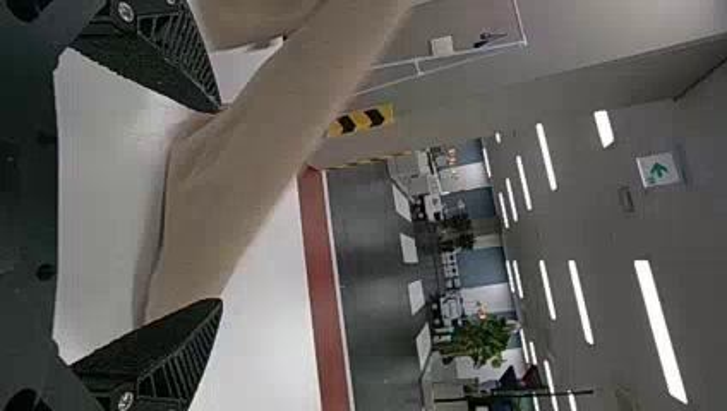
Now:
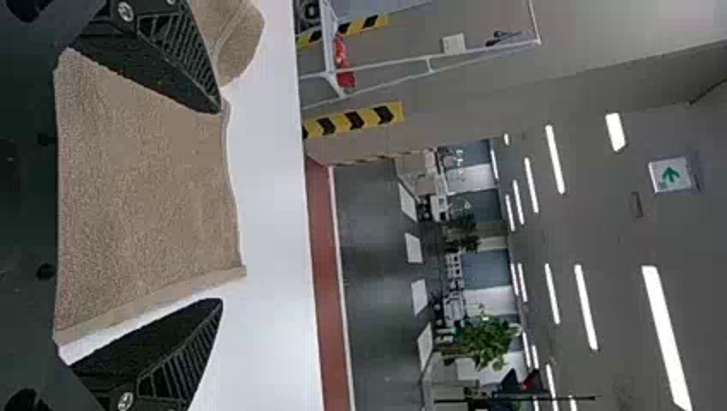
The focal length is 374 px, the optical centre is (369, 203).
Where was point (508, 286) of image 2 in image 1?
[504, 284]
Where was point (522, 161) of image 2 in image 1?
[514, 159]
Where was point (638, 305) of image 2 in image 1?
[632, 299]
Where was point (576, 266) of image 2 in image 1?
[570, 262]
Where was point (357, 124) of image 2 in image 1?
[349, 128]
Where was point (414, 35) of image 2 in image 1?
[402, 38]
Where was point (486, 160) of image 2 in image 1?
[478, 158]
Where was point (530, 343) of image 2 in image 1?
[528, 339]
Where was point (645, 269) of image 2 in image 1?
[638, 264]
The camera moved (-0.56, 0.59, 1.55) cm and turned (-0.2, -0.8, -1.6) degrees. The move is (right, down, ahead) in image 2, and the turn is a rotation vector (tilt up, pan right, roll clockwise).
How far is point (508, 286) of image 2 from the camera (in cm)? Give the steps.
Same point in image 1: (504, 284)
Lens distortion: small
Corrected for the turn = (504, 284) rotated by (0.2, 0.8, 1.6) degrees = (508, 287)
Disparity in y = 287 - 286 = 1 px, too small to triangulate
Estimated depth: about 956.7 cm
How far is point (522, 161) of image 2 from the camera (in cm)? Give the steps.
Same point in image 1: (514, 159)
Lens distortion: small
Corrected for the turn = (514, 159) rotated by (0.2, 0.8, 1.6) degrees = (521, 162)
Disparity in x = 521 - 522 = -1 px, too small to triangulate
Estimated depth: about 861.7 cm
